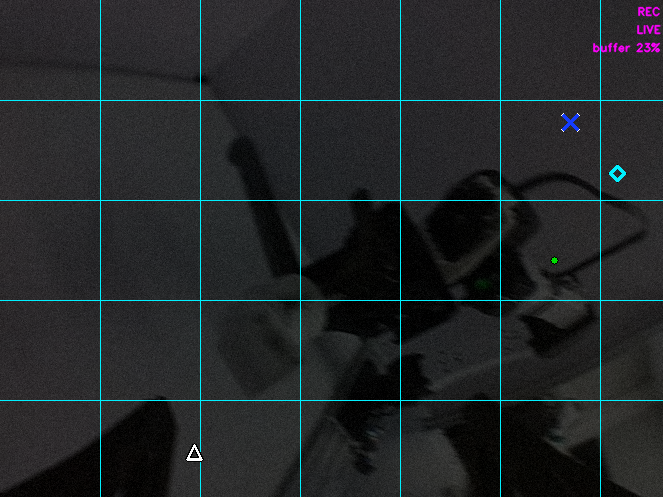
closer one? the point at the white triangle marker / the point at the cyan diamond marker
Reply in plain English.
That's the point at the white triangle marker.

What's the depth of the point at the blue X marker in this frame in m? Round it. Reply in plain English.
About 0.54 m.

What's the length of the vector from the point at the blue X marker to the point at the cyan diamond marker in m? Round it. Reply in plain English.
roughly 0.14 m

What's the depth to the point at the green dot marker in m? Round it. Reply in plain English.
Around 0.62 m.

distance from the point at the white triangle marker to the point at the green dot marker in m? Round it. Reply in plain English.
Close to 0.71 m.

